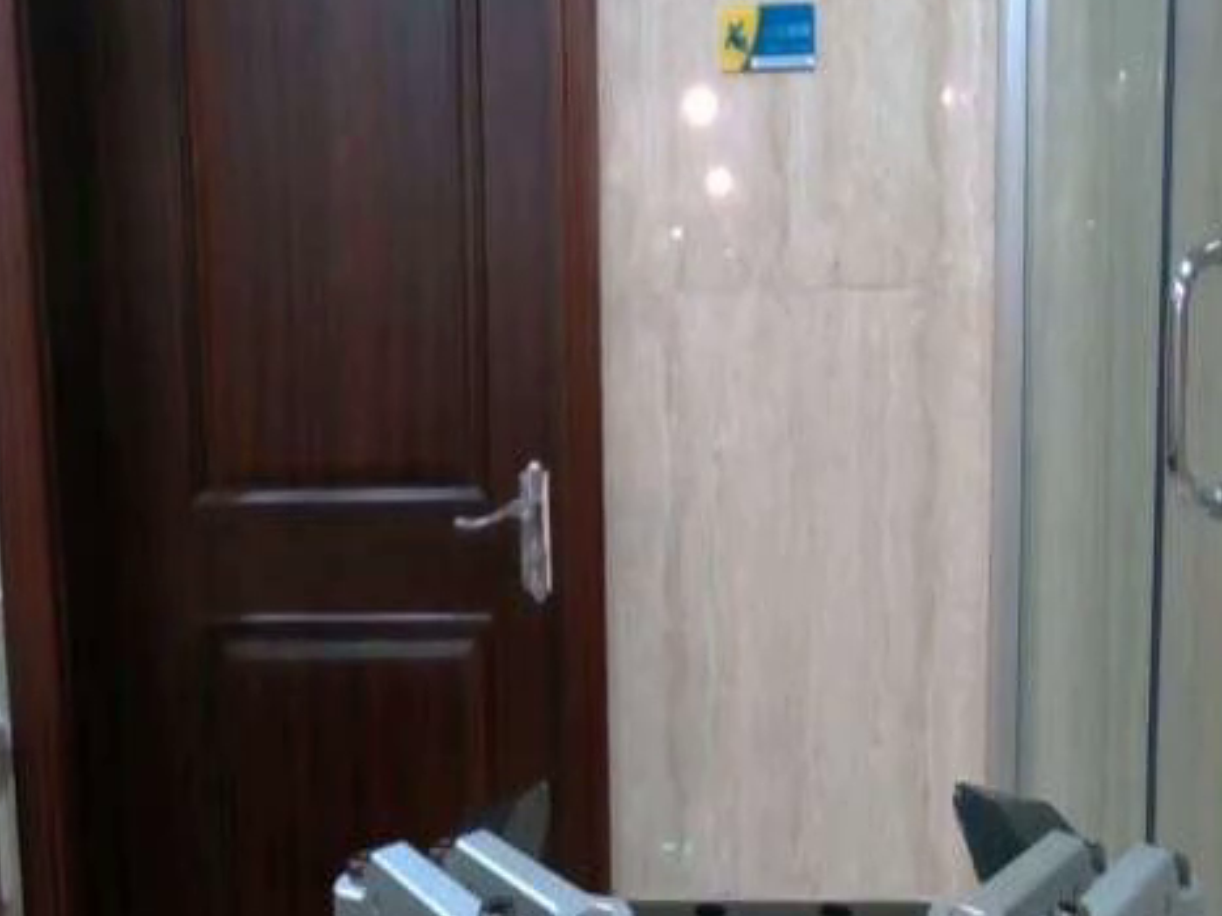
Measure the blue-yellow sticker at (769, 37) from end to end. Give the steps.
Actual size ~ 12.0 cm
Edge pixels: (720, 37), (815, 37)
Size in the image = 815 - 720 = 95 px
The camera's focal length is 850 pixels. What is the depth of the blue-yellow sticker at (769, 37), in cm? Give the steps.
Depth = focal length * actual size / size in the image = 850 * 12.0 / 95 = 107.4 cm
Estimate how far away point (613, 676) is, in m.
1.14
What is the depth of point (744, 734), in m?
1.13
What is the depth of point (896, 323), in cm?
109.3
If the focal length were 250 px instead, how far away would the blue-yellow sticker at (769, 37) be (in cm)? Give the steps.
Depth = focal length * actual size / size in the image = 250 * 12.0 / 95 = 31.6 cm
